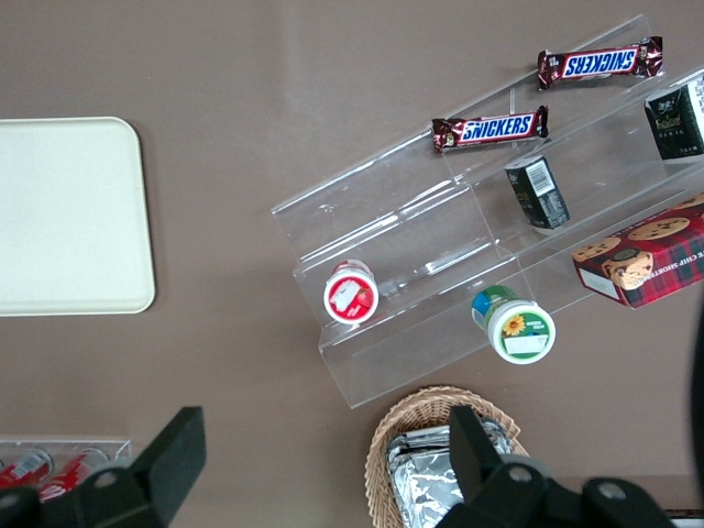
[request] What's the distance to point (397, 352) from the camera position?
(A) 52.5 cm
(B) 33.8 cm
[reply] A
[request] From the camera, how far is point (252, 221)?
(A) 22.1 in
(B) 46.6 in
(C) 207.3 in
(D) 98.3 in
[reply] A
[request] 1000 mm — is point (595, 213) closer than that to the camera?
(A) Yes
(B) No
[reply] A
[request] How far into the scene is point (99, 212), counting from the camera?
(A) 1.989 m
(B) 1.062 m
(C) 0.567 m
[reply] C
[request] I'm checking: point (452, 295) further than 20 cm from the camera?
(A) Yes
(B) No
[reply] A
